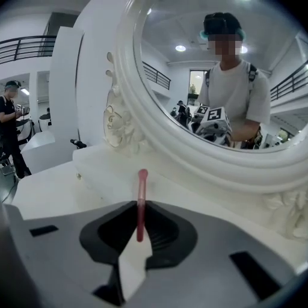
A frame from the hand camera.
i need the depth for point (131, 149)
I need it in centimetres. About 22.6 cm from the camera.
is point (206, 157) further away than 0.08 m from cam yes
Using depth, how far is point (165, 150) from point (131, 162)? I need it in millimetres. Estimated: 97 mm.
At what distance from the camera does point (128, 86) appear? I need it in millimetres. The depth is 163 mm.
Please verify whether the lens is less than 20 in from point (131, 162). yes
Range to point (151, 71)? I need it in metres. Looks like 2.754 m.
